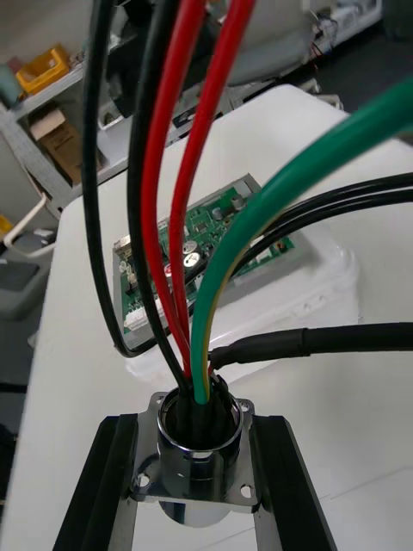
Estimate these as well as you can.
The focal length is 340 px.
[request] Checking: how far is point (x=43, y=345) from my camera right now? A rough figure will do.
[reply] 62 cm.
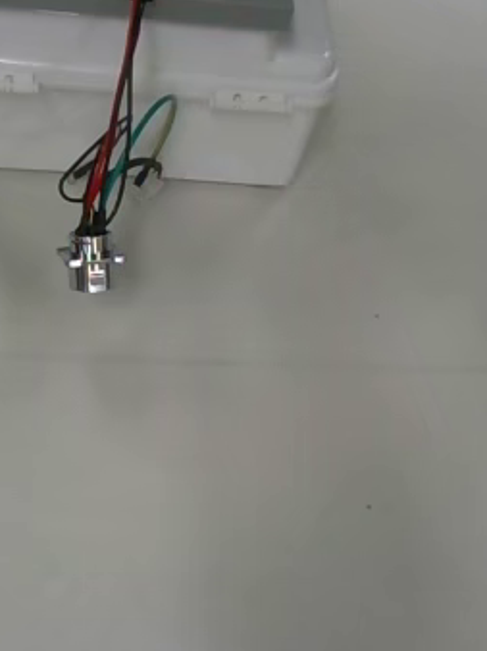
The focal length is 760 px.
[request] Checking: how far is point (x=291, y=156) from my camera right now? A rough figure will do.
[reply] 49 cm.
